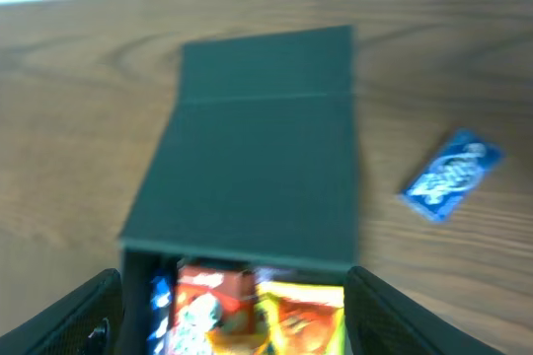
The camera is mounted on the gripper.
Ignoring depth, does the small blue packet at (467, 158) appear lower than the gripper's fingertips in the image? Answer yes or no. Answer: No.
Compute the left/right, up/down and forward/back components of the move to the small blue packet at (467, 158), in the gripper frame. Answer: Move the gripper 20.0cm to the right, 2.6cm down and 17.9cm forward.
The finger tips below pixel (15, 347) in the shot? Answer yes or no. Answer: No.
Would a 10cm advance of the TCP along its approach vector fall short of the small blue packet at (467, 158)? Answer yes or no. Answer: Yes
